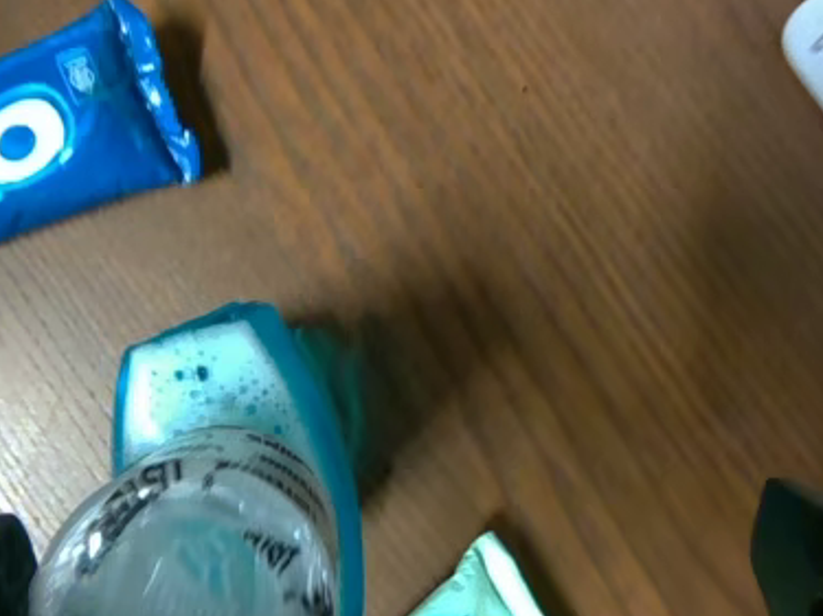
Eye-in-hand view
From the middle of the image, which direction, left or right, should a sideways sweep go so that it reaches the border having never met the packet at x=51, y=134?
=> Right
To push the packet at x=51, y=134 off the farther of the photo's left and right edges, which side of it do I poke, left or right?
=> Left
